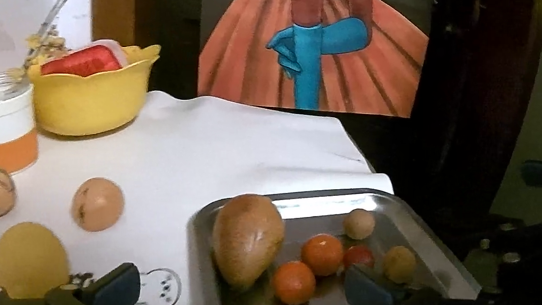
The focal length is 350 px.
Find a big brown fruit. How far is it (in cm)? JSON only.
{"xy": [247, 244], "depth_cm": 22.7}
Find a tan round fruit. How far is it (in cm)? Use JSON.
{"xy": [98, 204], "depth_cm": 27.2}
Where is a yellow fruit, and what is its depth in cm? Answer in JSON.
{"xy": [30, 260], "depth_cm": 18.3}
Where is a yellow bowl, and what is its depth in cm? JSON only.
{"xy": [94, 91], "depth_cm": 37.9}
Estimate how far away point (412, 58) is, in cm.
81.6
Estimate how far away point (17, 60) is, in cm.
40.4
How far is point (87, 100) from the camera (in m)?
0.38
